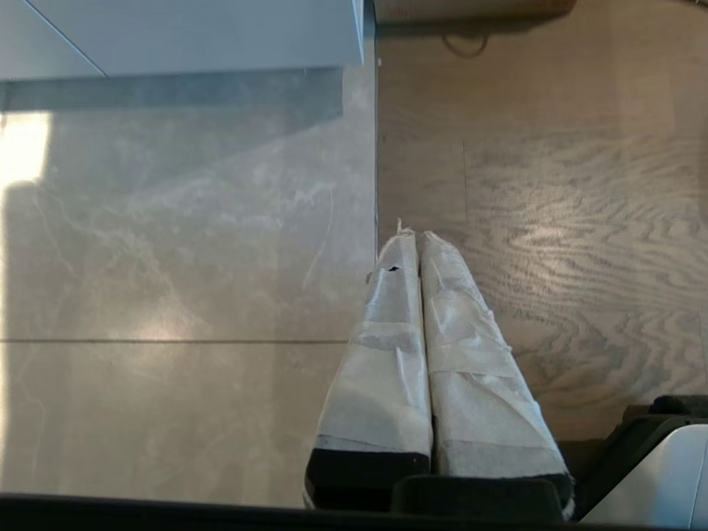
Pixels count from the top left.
The range from the camera to the spot at pixel [612, 389] is 61.1 cm.
The spot at pixel [276, 484] appears at a camera distance of 62.2 cm.
The distance between the camera and the spot at pixel [218, 425] comes out to 64.7 cm.
When the spot at pixel [175, 310] and the spot at pixel [698, 464] are compared by camera distance, the farther is the spot at pixel [175, 310].
distance from the spot at pixel [612, 389] to the spot at pixel [164, 282] is roughly 63.6 cm
